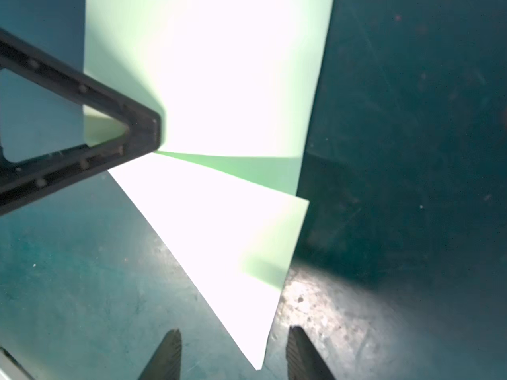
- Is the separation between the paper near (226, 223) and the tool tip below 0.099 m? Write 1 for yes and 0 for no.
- 1
